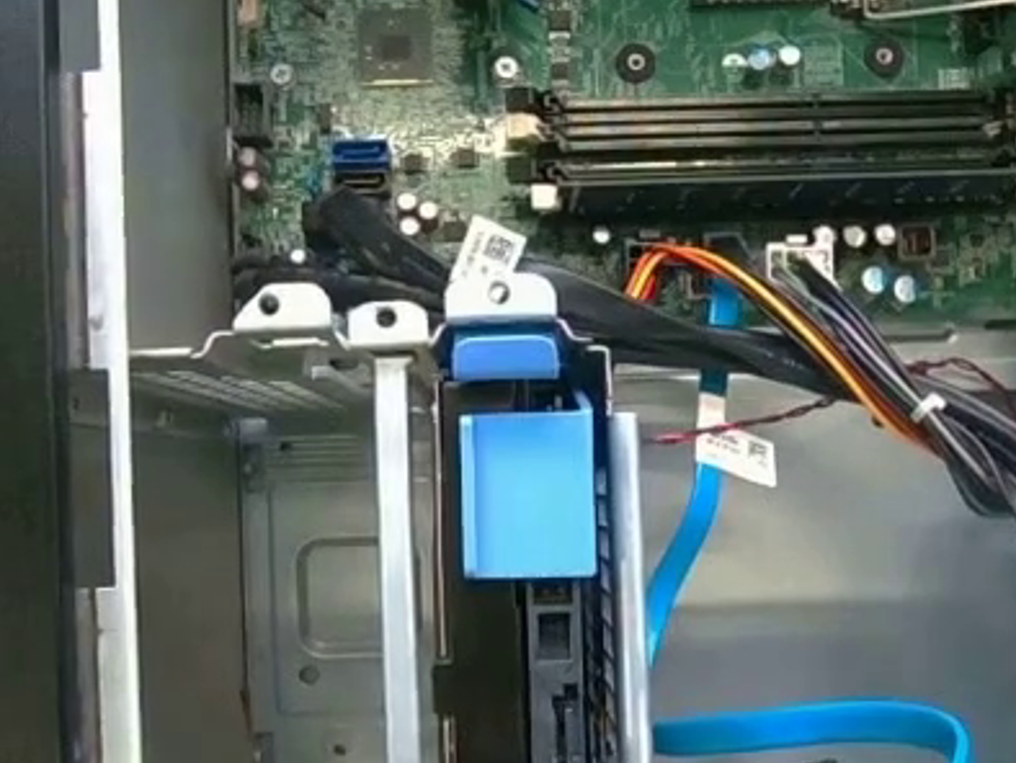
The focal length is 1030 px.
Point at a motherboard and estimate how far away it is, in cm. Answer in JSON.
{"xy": [568, 32], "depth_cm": 30.6}
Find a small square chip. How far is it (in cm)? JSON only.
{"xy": [395, 37], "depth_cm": 30.5}
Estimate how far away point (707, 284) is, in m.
0.28
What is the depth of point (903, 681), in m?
0.32
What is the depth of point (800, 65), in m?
0.30
